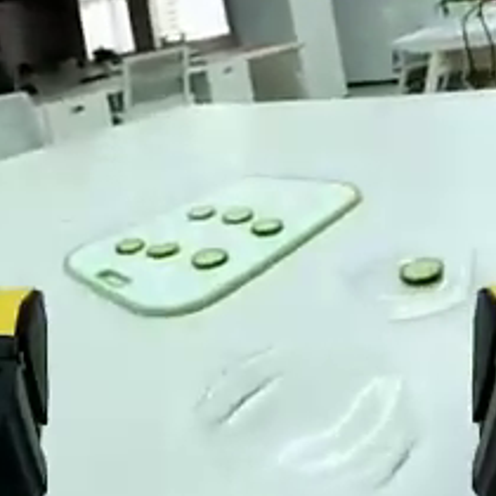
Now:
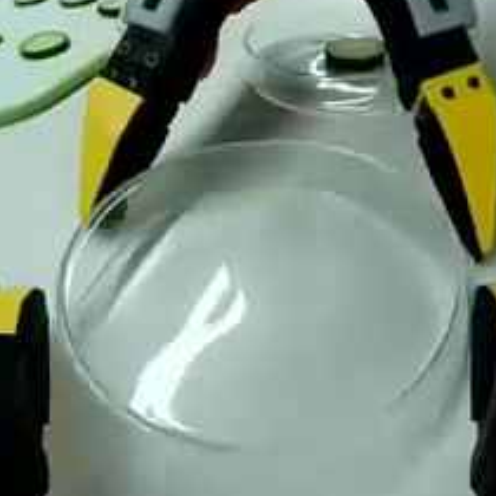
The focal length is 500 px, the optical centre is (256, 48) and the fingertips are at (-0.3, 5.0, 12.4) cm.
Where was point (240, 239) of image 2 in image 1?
[309, 402]
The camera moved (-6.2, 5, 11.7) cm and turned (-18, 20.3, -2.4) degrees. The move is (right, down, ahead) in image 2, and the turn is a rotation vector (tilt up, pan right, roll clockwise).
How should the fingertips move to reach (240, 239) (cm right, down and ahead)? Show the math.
In image 1: (309, 402)
Lens distortion: too large to triangulate
Estimated depth ≈ 14.6 cm
Right of the camera ≈ -0.5 cm
Down from the camera ≈ 5.9 cm
From the fingertips = (right, down, depth) - fingertips = (-0.5, 5.9, 14.6) - (-0.3, 5.0, 12.4) = (-0.2, 0.9, 2.2) cm
Is that point where the fingertips would close? no
